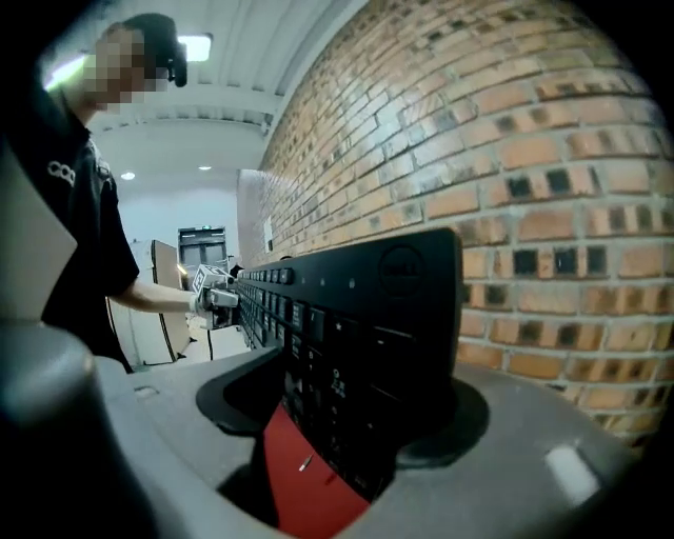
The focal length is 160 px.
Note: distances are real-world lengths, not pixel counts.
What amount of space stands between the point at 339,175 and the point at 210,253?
524.1 cm

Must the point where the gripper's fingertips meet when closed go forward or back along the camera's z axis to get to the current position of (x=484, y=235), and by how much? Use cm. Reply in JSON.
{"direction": "forward", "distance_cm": 11.9}

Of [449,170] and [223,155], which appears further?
[223,155]

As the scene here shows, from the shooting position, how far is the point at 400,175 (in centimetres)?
34.5

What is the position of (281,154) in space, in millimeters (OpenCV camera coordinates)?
(-417, -865, 986)

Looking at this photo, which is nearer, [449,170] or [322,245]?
[449,170]

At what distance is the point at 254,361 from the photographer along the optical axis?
0.273 feet

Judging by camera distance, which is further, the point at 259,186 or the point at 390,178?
the point at 259,186

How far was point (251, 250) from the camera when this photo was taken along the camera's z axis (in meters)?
2.431

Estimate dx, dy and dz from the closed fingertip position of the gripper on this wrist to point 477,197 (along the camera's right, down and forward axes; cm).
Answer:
(26.6, -19.0, 11.7)

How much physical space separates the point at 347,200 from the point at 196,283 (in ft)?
1.683

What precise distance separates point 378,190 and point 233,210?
503.5cm

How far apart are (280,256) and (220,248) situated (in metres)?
4.388

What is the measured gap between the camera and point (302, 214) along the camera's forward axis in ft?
2.600

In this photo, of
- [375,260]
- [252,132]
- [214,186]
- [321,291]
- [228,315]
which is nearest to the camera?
[375,260]

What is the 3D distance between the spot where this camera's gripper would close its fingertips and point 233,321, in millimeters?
358

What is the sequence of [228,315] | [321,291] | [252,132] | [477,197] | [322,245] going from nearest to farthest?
[321,291], [477,197], [228,315], [322,245], [252,132]

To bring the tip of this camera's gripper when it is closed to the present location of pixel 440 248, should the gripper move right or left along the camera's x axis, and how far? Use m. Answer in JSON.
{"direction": "right", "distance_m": 0.043}

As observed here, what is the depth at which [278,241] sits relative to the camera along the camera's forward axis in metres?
1.169

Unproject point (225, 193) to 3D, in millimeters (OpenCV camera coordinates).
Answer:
(-3277, -2276, 3813)

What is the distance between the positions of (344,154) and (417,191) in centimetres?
32.8

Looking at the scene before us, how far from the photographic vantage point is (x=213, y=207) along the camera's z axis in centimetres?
370.7

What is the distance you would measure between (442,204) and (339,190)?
367 millimetres

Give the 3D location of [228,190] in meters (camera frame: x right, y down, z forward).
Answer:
(-3.219, -2.371, 3.815)

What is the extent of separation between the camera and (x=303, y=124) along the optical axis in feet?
2.265

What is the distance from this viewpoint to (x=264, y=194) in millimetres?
1438

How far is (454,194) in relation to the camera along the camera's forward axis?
25.8cm
